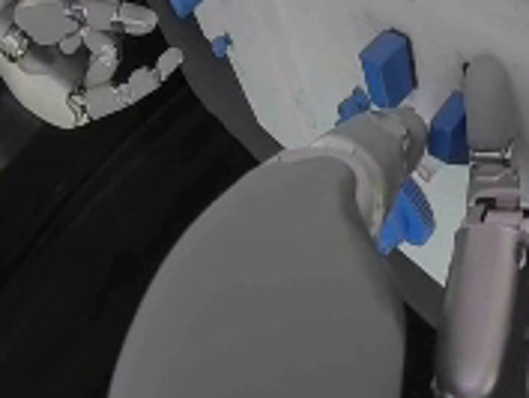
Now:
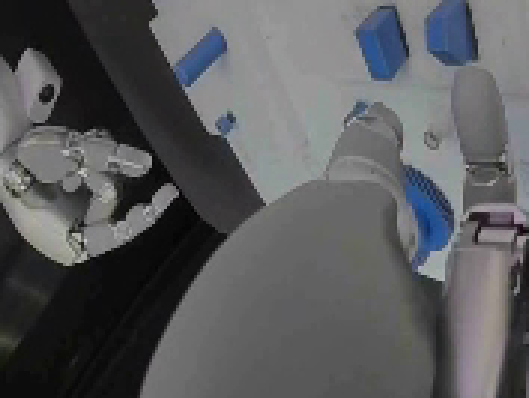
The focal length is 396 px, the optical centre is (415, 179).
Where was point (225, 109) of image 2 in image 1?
[223, 30]
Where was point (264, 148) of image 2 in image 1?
[261, 80]
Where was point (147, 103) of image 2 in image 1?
out of view
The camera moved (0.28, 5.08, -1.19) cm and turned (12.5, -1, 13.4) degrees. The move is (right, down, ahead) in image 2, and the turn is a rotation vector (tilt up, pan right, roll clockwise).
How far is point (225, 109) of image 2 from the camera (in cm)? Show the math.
Match in image 1: (223, 30)
Lens distortion: too large to triangulate
Depth ≈ 29.6 cm
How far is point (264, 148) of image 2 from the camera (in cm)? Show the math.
Match in image 1: (261, 80)
Lens distortion: too large to triangulate
Depth ≈ 32.3 cm
